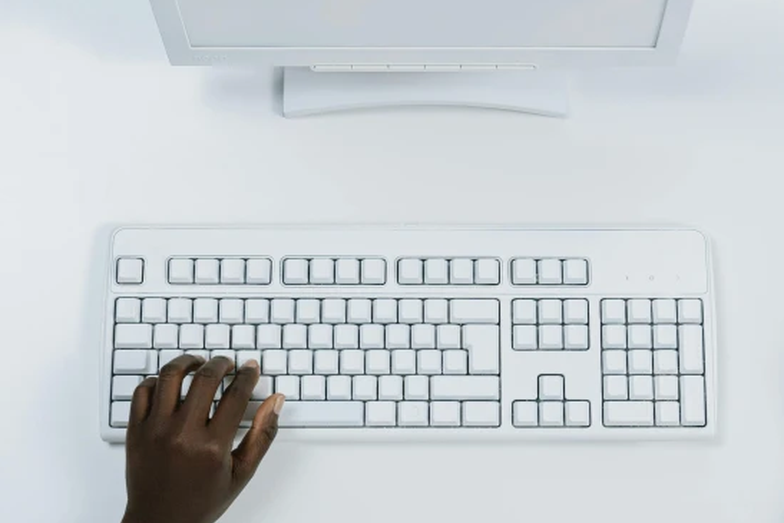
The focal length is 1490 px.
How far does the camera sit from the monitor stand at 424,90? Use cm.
112.0 cm
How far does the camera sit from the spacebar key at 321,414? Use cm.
107.3 cm
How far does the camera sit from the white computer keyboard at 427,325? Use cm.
108.5 cm
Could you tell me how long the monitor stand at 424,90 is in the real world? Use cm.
21.3 cm
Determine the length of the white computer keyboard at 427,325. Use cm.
44.1 cm
